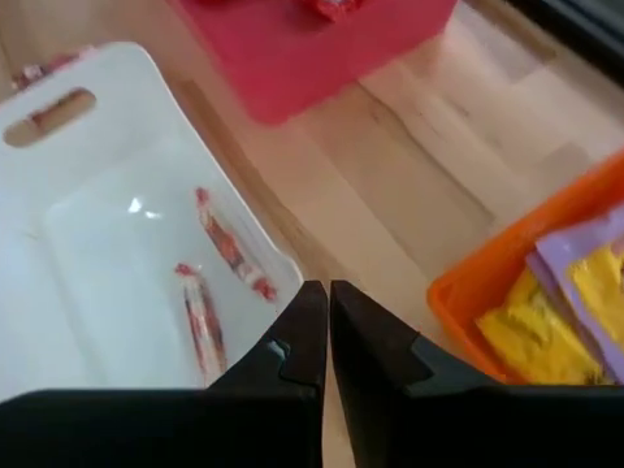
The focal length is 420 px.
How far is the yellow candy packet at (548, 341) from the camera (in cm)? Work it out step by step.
True size ≈ 3.4 cm
Opposite edges: (512, 369), (568, 327)
Apparent size = √((568 - 512)² + (369 - 327)²) = 70 px
Distance = focal length · true size / apparent size = 420 · 3.4 / 70 = 20.4 cm
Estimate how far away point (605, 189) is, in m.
0.211
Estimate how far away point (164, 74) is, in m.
0.334
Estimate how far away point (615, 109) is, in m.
0.270
